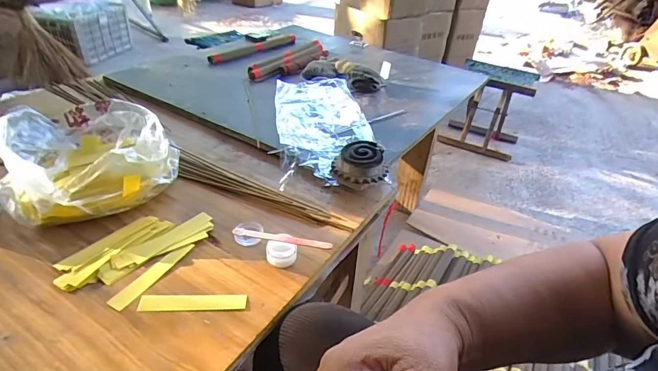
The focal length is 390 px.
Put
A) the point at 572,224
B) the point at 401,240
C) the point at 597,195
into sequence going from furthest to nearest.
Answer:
the point at 597,195 > the point at 572,224 > the point at 401,240

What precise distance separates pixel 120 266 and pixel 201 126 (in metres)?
0.37

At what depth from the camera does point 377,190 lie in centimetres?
61.3

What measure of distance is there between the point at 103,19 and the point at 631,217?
2784mm

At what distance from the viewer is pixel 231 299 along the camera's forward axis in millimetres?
431

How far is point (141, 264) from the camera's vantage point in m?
0.46

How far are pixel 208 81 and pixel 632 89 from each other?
251.8 cm

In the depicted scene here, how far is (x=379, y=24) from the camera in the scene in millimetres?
1830

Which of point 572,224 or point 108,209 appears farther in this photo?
point 572,224

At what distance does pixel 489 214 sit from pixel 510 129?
0.68 m

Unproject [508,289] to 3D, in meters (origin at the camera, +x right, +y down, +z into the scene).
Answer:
(0.119, 0.069, 0.259)

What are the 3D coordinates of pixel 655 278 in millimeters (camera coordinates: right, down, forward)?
(193, 55, 231)

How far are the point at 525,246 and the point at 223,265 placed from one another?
0.97m

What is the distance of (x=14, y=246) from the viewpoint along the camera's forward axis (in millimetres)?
476

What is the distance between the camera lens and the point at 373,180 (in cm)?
60.1

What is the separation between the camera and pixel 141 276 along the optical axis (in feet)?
1.47

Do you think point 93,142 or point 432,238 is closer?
point 93,142

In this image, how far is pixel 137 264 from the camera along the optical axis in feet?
1.51

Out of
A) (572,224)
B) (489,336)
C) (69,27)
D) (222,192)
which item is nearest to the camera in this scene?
(489,336)

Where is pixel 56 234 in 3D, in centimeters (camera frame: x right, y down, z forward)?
(-34.3, 6.2, 49.4)

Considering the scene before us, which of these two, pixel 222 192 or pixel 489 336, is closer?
pixel 489 336

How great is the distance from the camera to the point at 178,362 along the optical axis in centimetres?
36.9

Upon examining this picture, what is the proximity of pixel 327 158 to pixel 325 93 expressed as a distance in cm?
24.2
